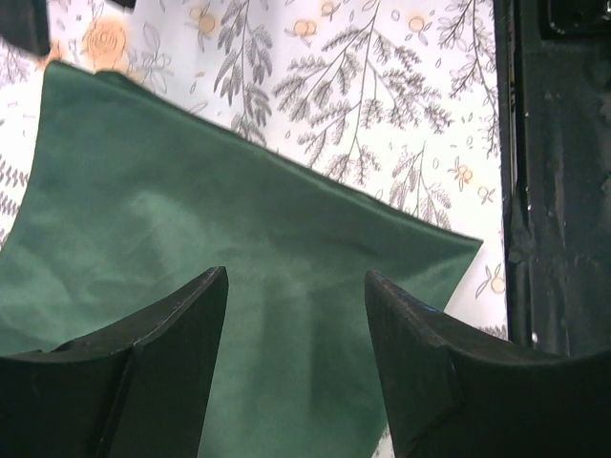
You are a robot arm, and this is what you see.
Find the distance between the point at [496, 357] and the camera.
65 mm.
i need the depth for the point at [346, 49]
225 mm.
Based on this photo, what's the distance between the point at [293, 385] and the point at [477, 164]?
161 mm.
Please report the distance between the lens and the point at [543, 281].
202 mm.
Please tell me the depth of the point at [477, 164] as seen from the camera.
211 mm.
